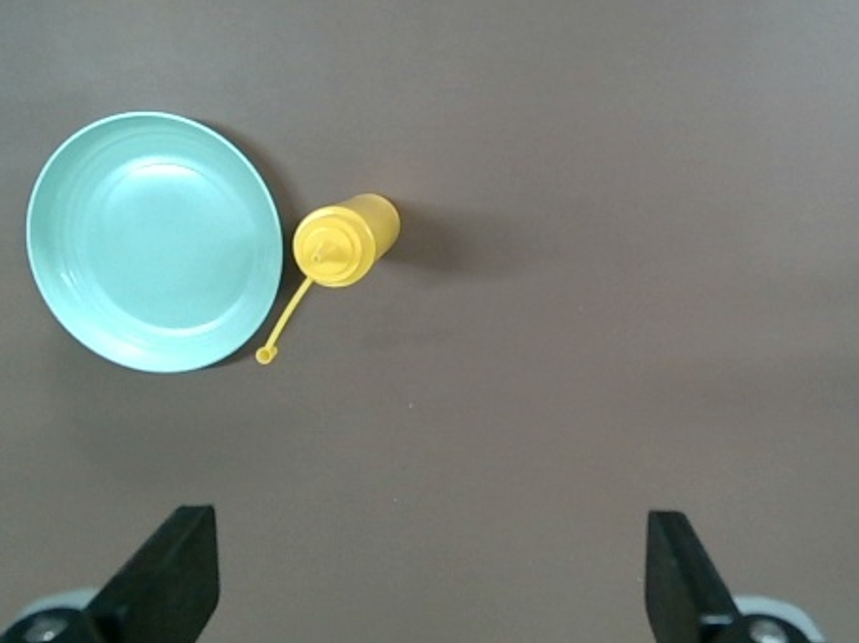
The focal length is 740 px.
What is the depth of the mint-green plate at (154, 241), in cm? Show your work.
Actual span ≈ 19.7 cm
Edges: (154, 114), (154, 370)
Span in the image = 370 - 114 = 256 px
Depth = focal length × actual span / span in the image = 740 × 19.7 / 256 = 56.9 cm
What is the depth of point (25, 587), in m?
0.64
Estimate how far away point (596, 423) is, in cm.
58.5
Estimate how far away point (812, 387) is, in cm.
57.3
